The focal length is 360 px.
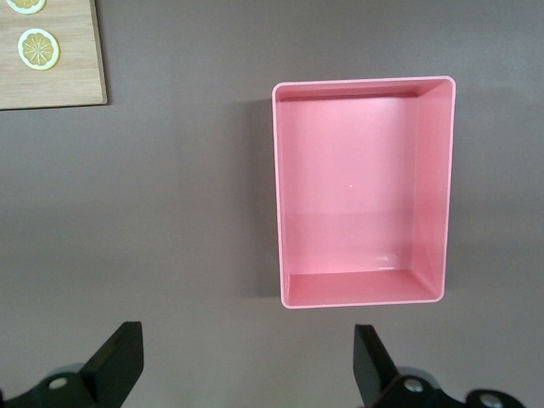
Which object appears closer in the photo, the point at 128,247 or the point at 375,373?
the point at 375,373

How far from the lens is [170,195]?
0.60 meters

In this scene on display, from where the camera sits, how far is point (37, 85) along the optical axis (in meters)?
0.56

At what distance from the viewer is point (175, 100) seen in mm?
568

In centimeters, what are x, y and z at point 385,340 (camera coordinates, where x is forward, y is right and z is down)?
(65.3, 20.7, 24.9)

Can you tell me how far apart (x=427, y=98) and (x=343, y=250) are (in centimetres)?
27.5

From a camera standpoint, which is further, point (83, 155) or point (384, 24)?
point (83, 155)

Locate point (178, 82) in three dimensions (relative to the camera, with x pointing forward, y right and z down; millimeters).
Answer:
(562, -147, -191)

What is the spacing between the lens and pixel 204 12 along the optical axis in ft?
1.77

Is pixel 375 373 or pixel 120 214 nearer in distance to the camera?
pixel 375 373

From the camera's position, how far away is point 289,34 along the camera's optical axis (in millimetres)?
545

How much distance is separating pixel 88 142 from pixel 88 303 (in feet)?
0.94

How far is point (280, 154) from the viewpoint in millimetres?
581

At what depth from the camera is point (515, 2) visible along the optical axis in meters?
0.53

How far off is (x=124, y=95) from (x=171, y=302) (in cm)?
35.9

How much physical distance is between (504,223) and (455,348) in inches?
9.69

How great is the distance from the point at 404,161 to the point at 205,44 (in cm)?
36.5

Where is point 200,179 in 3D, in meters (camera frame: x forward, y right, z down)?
(0.594, -0.118, -0.040)

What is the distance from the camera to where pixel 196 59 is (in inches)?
21.81

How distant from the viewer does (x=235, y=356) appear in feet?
2.18

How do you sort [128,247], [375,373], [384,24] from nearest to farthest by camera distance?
[375,373] → [384,24] → [128,247]

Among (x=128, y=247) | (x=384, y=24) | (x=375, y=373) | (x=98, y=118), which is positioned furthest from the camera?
(x=128, y=247)

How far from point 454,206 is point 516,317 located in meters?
0.24
